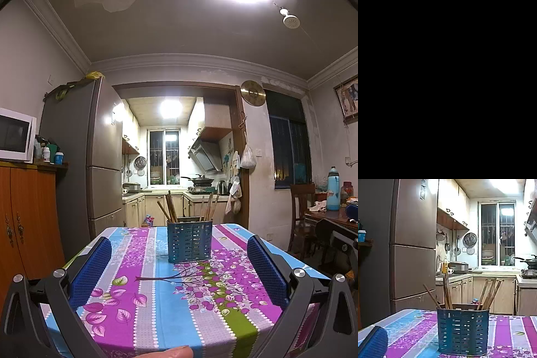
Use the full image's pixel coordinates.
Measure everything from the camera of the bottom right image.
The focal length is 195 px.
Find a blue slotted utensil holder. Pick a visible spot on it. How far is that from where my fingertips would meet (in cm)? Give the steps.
Where the fingertips would meet: at (469, 327), depth ≈ 12.9 cm
Blue slotted utensil holder: at (462, 332), depth ≈ 51.9 cm
Ahead = object depth - fingertip depth = 51.9 - 12.9 = 39.0 cm
Right of the fingertips ≈ -1.5 cm
Down from the fingertips ≈ 12.5 cm
Distance = sqrt(ahead^2 + right^2 + down^2) = sqrt(39.0^2 + (-1.5)^2 + 12.5^2) = 41.0 cm
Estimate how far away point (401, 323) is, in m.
0.79
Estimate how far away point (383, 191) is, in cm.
115.7
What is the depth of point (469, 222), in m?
3.83
